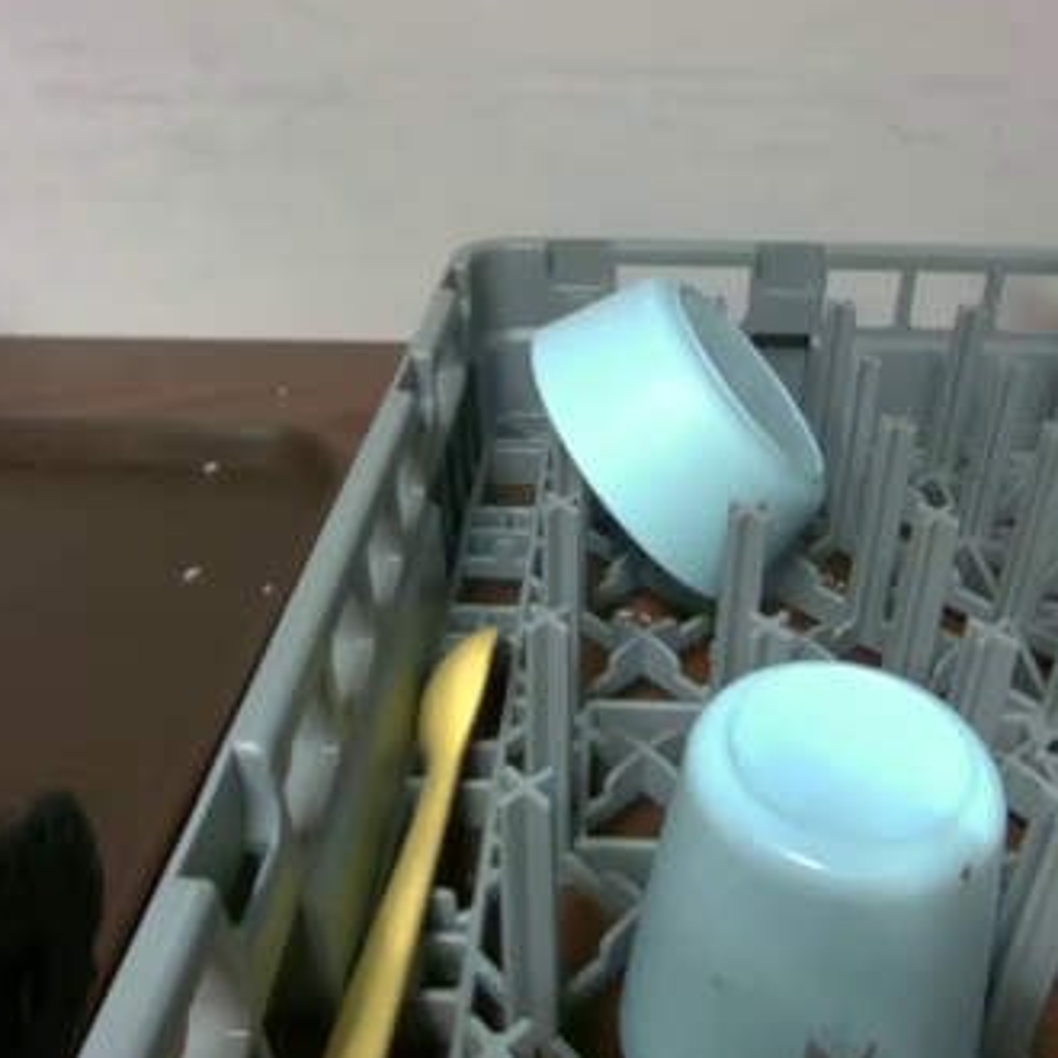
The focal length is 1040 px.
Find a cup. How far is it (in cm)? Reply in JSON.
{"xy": [809, 960], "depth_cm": 17.2}
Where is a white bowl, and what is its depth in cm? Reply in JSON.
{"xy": [668, 402], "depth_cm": 31.9}
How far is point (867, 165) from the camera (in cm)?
56.3
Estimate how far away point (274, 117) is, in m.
0.556
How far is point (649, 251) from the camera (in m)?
0.463
